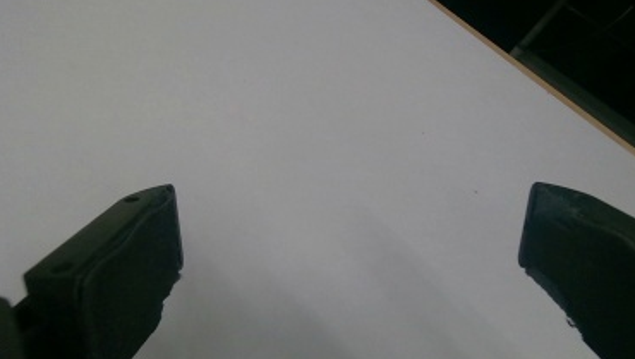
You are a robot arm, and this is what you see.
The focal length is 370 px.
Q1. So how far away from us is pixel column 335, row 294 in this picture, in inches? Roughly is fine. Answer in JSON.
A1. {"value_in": 5}

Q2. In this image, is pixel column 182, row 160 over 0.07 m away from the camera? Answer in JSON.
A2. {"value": true}

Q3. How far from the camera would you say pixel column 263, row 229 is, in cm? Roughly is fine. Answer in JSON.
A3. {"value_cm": 14}

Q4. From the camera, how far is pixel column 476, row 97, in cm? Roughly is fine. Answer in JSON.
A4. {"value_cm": 29}

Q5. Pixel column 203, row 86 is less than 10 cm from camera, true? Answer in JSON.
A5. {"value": false}

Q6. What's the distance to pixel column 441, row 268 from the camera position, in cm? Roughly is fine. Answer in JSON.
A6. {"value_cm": 16}

